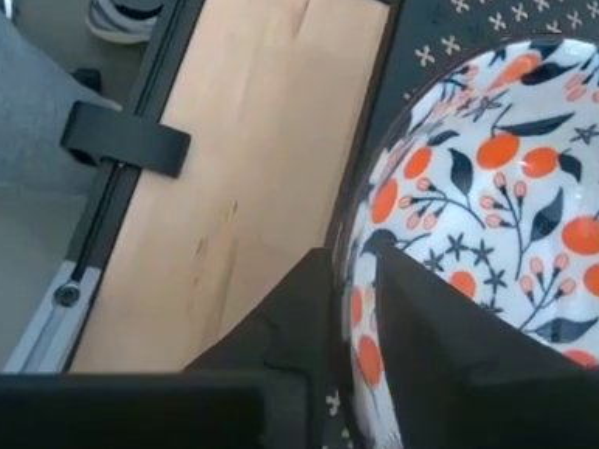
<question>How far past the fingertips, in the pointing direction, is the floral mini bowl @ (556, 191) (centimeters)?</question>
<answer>4.4 centimeters</answer>
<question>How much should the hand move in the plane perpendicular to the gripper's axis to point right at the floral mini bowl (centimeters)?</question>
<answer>right: 6.3 centimeters / up: 0.0 centimeters</answer>
